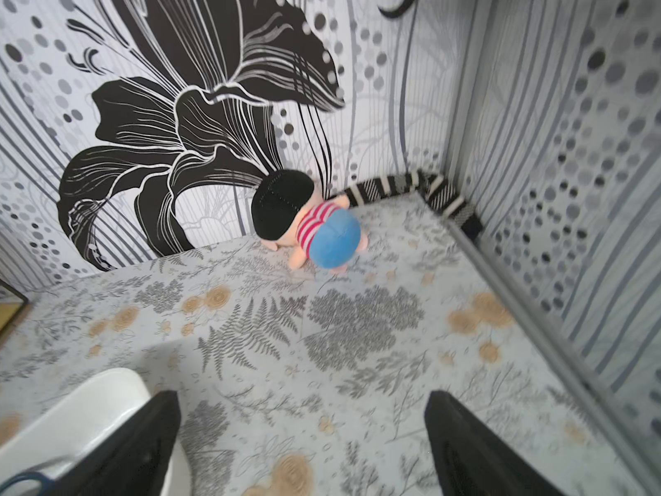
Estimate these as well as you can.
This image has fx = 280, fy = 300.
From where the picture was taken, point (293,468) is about 26.0 cm away.
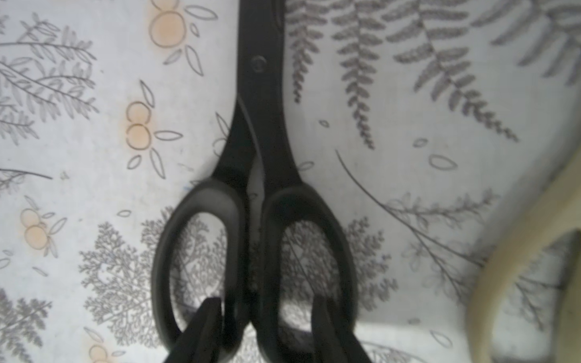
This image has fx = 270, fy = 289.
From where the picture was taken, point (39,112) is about 9.1 cm away.
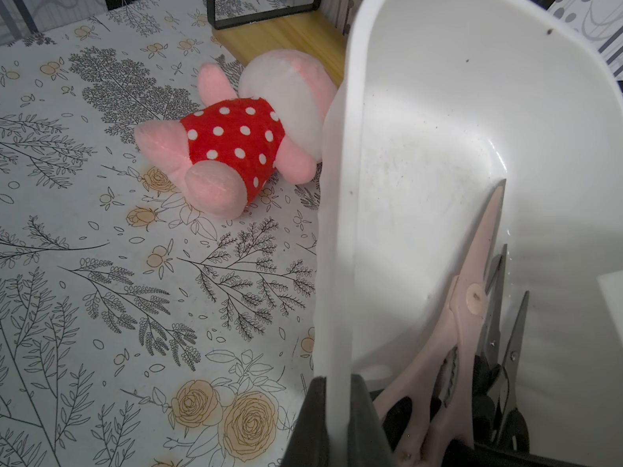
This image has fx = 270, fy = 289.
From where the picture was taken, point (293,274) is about 24.4 cm away.
